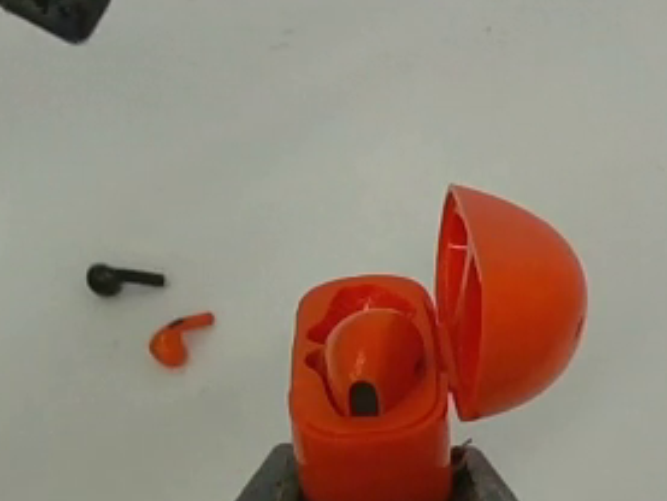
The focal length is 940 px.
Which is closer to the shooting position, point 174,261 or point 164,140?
point 174,261

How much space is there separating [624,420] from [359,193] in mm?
164

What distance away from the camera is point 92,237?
431 millimetres

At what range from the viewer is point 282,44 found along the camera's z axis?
0.523 m

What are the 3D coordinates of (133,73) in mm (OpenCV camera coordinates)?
(-101, -89, 499)

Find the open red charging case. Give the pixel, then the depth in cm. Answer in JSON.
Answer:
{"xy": [376, 422], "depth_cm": 11.1}

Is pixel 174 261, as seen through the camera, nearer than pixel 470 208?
No

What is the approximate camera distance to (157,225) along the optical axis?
0.438 metres

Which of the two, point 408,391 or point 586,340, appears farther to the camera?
point 586,340

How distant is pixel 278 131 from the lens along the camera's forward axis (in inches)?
18.98

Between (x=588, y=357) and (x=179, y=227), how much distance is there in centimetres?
19.4

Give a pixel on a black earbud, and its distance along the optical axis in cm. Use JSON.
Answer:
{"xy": [114, 280], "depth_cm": 40.9}

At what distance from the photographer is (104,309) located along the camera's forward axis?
40.8cm

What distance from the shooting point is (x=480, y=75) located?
52.1 cm

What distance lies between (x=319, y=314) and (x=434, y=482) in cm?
2.8

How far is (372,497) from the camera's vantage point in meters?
0.113

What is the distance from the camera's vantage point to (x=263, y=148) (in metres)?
0.474

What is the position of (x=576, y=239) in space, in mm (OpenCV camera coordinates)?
(118, -5, 452)

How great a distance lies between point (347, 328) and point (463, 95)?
15.99 inches
